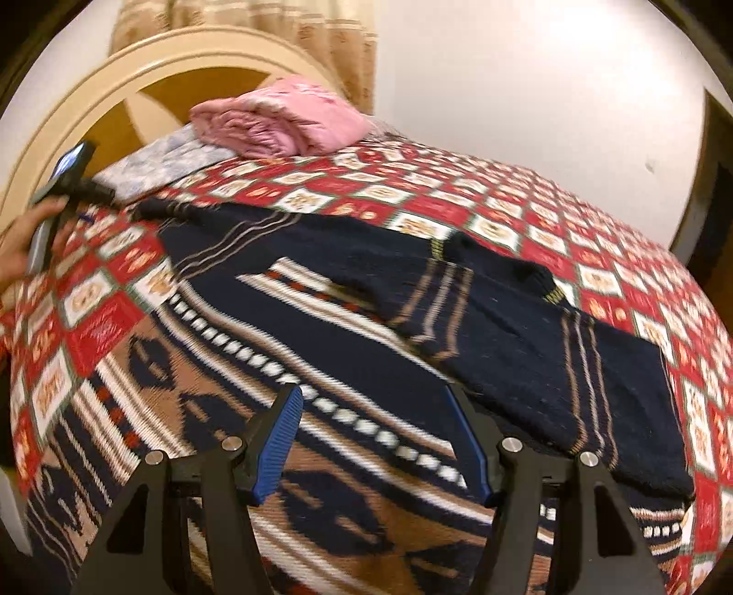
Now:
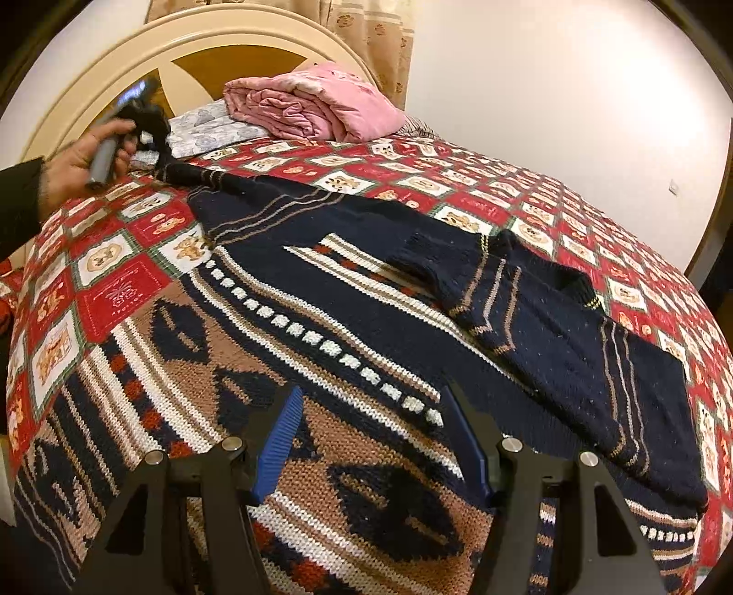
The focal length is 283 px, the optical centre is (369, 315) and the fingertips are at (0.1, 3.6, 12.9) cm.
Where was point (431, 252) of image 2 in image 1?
[373, 266]
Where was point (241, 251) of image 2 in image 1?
[201, 284]
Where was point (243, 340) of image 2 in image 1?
[201, 367]
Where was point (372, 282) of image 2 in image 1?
[317, 302]
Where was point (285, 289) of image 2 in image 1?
[238, 317]
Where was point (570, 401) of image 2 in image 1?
[518, 402]
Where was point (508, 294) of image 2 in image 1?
[455, 298]
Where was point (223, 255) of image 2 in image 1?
[186, 288]
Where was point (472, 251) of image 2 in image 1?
[418, 258]
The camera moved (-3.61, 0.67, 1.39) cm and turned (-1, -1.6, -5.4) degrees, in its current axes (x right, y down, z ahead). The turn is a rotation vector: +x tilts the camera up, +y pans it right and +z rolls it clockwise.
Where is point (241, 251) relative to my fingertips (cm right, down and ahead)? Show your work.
Same point in image 1: (201, 284)
Lens distortion: too large to triangulate
Estimated depth ≈ 20.6 cm
Right of the camera ≈ -10.3 cm
Down from the camera ≈ -5.1 cm
Offset = (right, down, depth) − fingertips = (-10.3, -5.1, 20.6) − (0.1, 3.6, 12.9) = (-10.4, -8.7, 7.7) cm
Is that point where the fingertips would close? no
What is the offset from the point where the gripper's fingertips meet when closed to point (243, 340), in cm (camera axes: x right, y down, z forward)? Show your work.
Same point in image 1: (201, 367)
Lens distortion: too large to triangulate
Estimated depth ≈ 15.0 cm
Right of the camera ≈ -7.2 cm
Down from the camera ≈ 1.4 cm
Offset = (right, down, depth) − fingertips = (-7.2, 1.4, 15.0) − (0.1, 3.6, 12.9) = (-7.3, -2.2, 2.1) cm
Is that point where the fingertips would close? no
